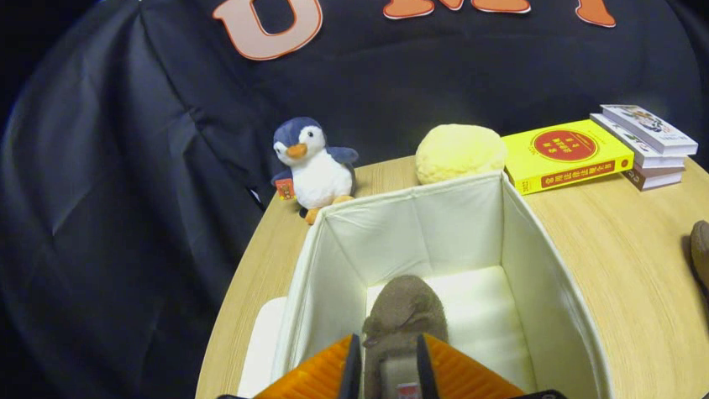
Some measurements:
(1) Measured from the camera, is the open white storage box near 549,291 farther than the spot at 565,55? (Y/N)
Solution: N
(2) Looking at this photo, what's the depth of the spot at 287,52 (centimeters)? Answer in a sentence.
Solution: The spot at 287,52 appears at a camera distance of 60.4 centimeters.
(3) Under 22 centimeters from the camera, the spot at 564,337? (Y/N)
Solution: Y
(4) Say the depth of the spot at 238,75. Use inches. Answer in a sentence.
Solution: The distance between the lens and the spot at 238,75 is 26.2 inches.
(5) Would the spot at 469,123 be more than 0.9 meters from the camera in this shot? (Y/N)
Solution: N
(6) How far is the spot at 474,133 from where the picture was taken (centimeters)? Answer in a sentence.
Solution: The distance from the camera to the spot at 474,133 is 42.8 centimeters.
